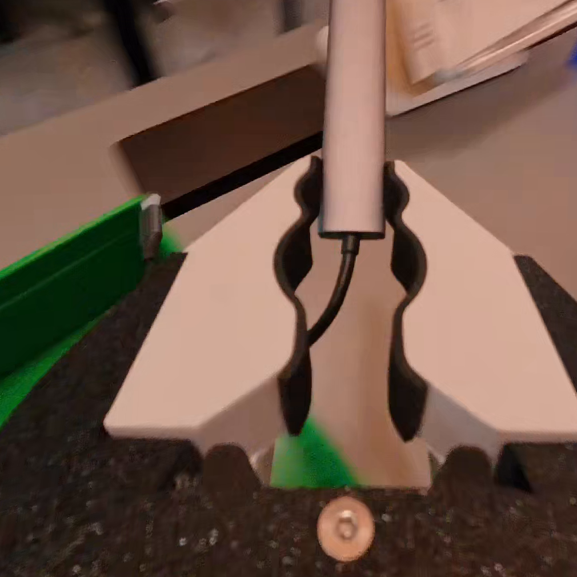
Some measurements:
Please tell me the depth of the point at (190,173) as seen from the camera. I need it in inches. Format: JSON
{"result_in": 18.7}
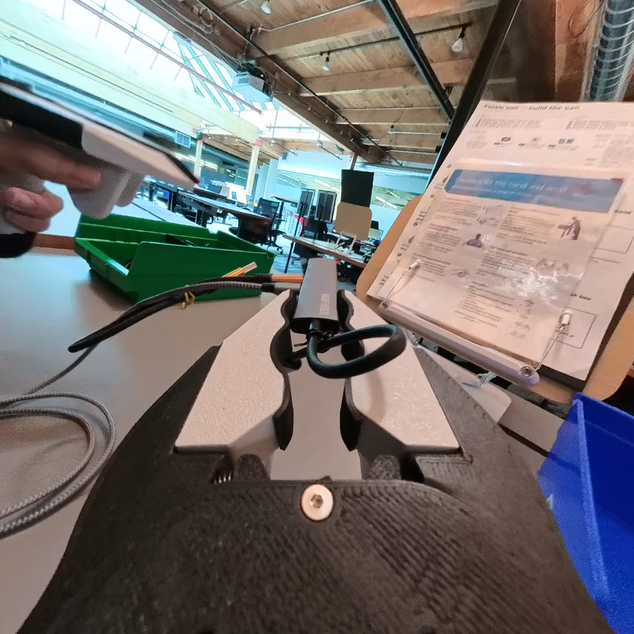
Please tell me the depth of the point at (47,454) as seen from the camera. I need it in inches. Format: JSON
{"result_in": 7.2}
